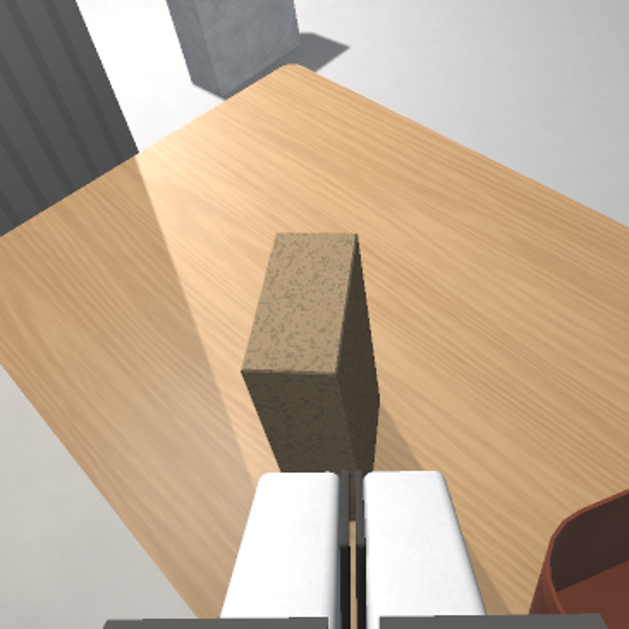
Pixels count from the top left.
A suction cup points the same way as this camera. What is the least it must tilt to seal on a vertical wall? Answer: 51°
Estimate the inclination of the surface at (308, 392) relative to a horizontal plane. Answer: 90°
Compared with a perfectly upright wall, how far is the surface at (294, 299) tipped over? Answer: 90°
